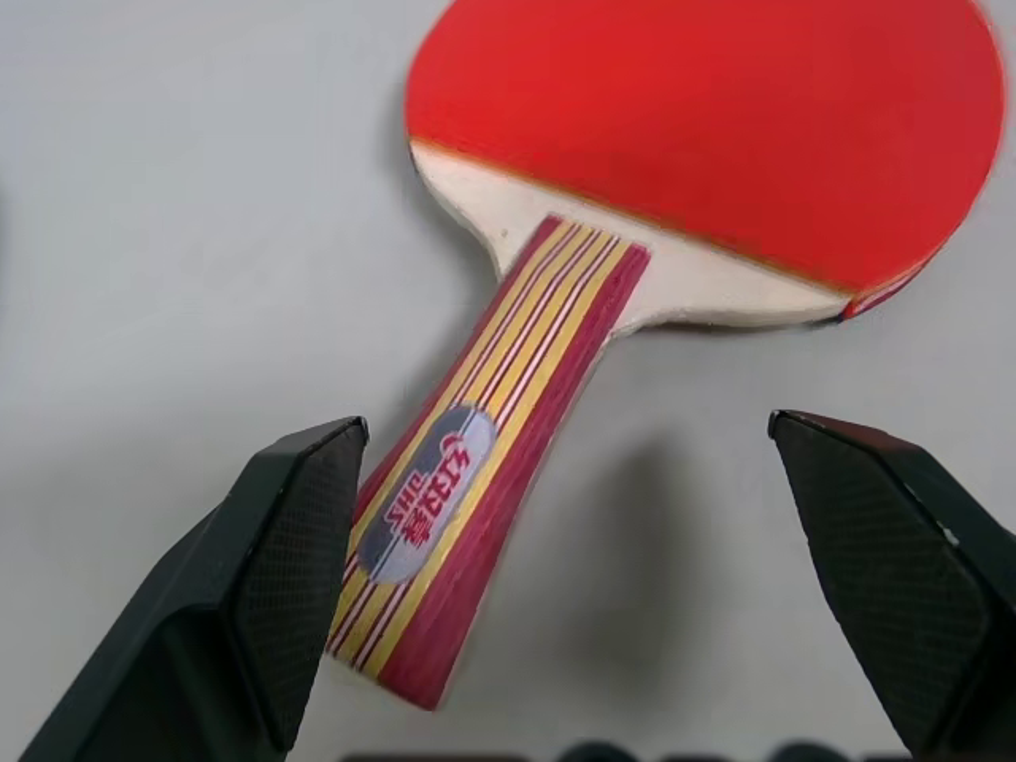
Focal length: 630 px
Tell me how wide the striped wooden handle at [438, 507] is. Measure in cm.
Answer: roughly 2.3 centimetres
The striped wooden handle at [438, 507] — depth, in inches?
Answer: roughly 4.1 inches
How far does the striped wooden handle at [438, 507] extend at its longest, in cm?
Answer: roughly 9.3 centimetres
